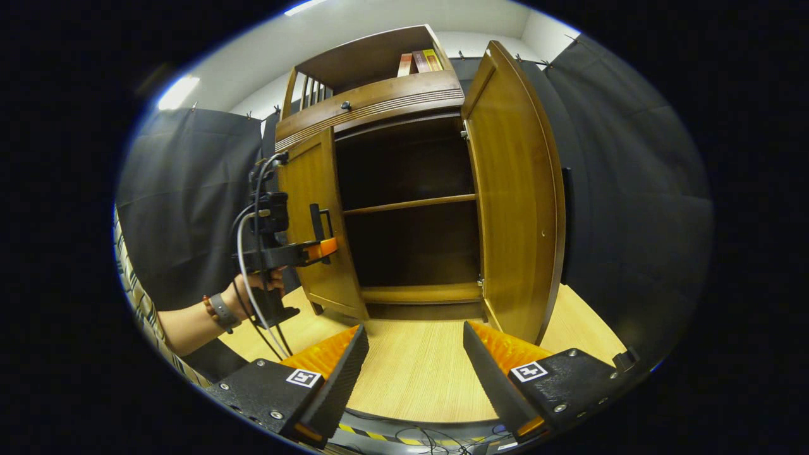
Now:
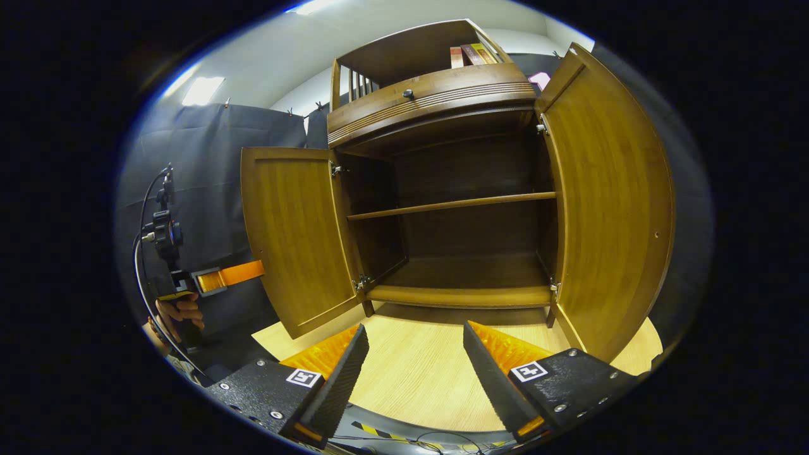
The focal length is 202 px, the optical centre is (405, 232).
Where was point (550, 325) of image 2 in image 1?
[486, 318]
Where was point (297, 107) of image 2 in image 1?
[256, 111]
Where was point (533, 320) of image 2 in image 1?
[471, 314]
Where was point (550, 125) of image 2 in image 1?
[470, 130]
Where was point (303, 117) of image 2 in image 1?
[261, 121]
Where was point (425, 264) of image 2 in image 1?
[368, 264]
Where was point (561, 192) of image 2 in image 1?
[478, 194]
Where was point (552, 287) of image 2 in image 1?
[479, 283]
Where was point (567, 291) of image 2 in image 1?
[489, 286]
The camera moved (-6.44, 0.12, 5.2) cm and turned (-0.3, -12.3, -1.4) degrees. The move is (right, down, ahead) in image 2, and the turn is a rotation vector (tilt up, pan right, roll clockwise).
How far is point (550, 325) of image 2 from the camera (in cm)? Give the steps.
Match in image 1: (486, 318)
Lens distortion: too large to triangulate
Estimated depth ≈ 37.4 cm
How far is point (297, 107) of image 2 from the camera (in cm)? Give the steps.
Match in image 1: (256, 111)
Lens distortion: too large to triangulate
Estimated depth ≈ 121.6 cm
